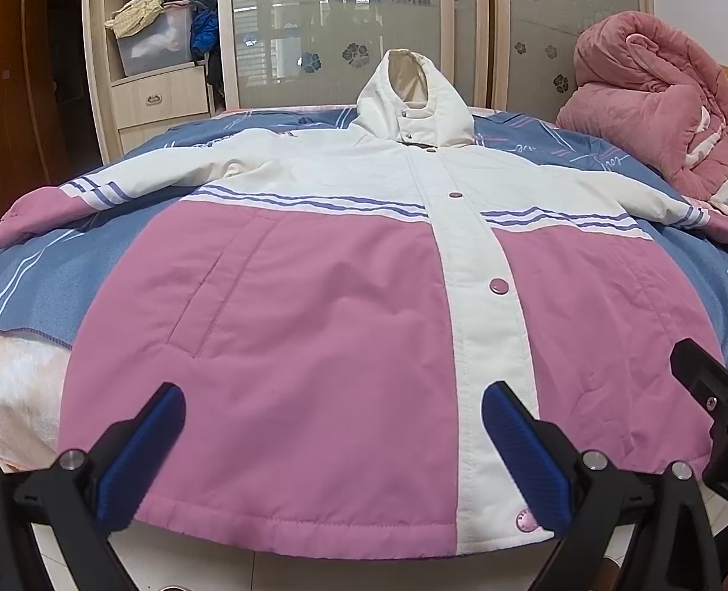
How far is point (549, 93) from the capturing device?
115.4 centimetres

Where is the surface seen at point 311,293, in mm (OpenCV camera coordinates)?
(-34, -2, 232)

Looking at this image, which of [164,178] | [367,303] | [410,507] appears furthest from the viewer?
[164,178]

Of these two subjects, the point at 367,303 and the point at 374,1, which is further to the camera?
the point at 374,1

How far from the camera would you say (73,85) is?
1456 millimetres

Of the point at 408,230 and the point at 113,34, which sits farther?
the point at 113,34

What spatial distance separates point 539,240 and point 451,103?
422mm

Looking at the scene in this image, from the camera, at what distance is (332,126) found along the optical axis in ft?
2.11

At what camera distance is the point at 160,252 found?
23.9cm

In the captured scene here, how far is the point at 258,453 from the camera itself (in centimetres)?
16.8

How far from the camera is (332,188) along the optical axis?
1.229ft

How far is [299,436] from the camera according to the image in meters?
0.18

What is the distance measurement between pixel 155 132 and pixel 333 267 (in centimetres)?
137.1

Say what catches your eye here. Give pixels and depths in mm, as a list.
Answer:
- blue striped blanket (39, 284): 235 mm

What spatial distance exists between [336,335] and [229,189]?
8.42 inches

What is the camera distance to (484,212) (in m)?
0.35

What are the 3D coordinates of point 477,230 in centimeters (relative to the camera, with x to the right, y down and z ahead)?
(10.4, -5.8, 31.4)

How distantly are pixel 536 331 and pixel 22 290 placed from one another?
444 millimetres
